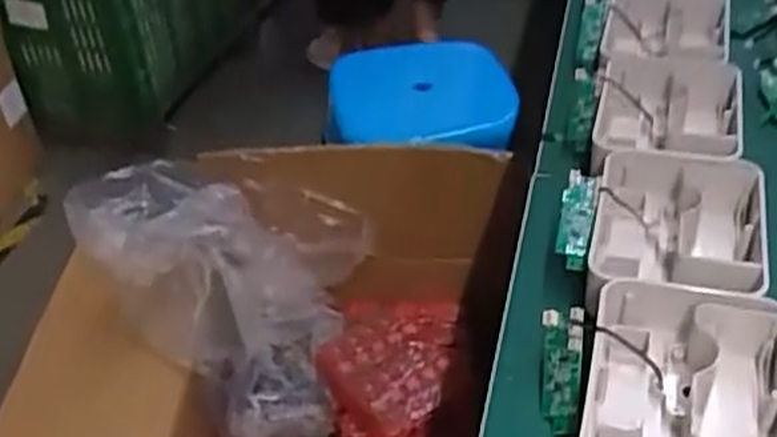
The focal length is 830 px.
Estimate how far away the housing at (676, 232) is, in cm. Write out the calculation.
Opposite edges: (590, 240), (767, 240)
Real span ≈ 10.9 cm
Span in the image = 767 - 590 = 177 px
Depth = focal length × real span / span in the image = 830 × 10.9 / 177 = 51.1 cm
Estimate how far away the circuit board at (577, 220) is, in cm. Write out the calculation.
Opposite edges: (580, 171), (566, 270)
Real span ≈ 6.4 cm
Span in the image = √((580 - 566)² + (270 - 171)²) = 100 px
Depth = focal length × real span / span in the image = 830 × 6.4 / 100 = 53.1 cm
